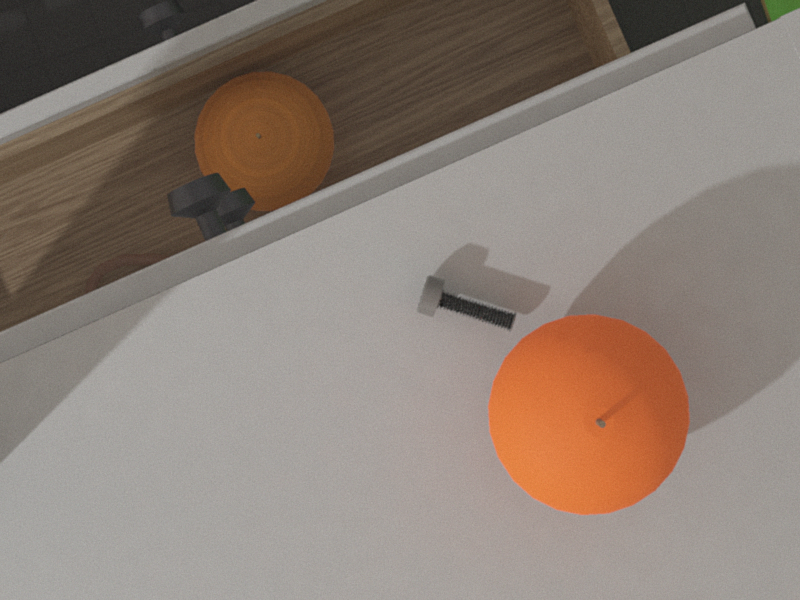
**How far away does the bolt @ x=460, y=305 sit from the point where this was shot (inches)?**
25.8 inches

**Measure point x=399, y=114 to point x=227, y=378, straight line. Answer in inches.**
15.8 inches

**Could you estimate how far point x=227, y=378 is from the camera (inches)?**
26.2 inches

**Depth comparison between point x=778, y=141 and point x=563, y=4: which is farther?**
Point x=563, y=4

**Find the distance between point x=785, y=23 and the camera. Answer in inches.**
26.1 inches

**the camera and point x=399, y=114 less than 90 inches apart? True or false?**
True

